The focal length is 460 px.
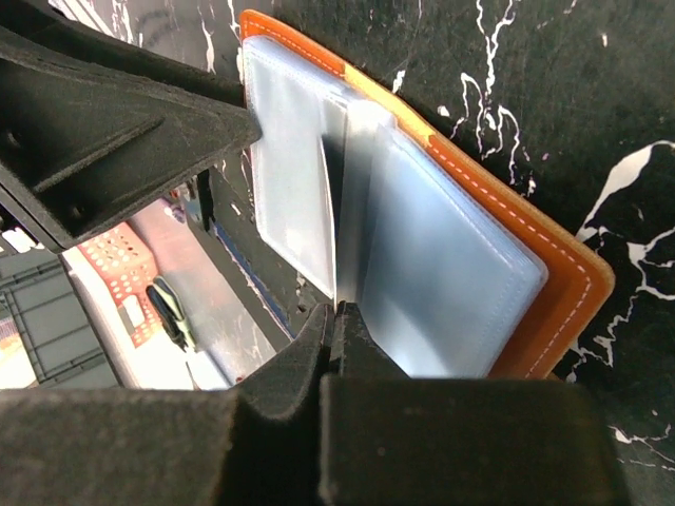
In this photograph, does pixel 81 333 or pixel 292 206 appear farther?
pixel 81 333

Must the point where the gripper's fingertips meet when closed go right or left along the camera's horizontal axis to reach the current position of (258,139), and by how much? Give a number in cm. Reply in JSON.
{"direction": "left", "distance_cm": 3.0}

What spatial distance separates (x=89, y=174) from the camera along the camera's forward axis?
170mm

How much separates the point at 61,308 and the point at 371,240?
8.642 ft

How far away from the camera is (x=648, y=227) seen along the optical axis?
8.8 cm

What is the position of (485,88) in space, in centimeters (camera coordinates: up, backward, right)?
(3.9, -10.7, 3.5)

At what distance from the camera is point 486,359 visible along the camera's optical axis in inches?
4.56

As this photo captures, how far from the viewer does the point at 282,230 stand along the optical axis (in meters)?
0.193

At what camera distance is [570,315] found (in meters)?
0.100

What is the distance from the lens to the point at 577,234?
102mm

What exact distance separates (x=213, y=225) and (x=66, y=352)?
226.9 centimetres

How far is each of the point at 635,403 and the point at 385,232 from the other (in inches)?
3.13

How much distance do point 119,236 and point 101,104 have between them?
625mm

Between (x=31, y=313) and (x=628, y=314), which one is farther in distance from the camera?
(x=31, y=313)

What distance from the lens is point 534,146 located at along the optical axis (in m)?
0.103

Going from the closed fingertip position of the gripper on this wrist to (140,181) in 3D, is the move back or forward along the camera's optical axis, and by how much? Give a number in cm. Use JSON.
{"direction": "forward", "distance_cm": 2.7}

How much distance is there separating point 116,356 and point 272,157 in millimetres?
2326

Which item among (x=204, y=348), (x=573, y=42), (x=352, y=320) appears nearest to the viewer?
(x=573, y=42)

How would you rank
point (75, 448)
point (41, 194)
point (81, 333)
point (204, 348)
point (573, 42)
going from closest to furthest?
point (75, 448), point (573, 42), point (41, 194), point (204, 348), point (81, 333)

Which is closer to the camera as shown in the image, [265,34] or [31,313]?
[265,34]

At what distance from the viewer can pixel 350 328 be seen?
4.60 inches

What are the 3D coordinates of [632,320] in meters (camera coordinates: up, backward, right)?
(-0.015, -0.099, 0.067)

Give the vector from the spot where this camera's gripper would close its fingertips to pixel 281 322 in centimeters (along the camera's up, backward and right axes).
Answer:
(-2.7, -16.2, -3.8)

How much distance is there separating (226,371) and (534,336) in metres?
0.579

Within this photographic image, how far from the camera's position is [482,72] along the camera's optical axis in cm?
10.6

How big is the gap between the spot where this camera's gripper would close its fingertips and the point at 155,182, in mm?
87

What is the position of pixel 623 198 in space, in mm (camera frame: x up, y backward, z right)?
(11, -90, 59)
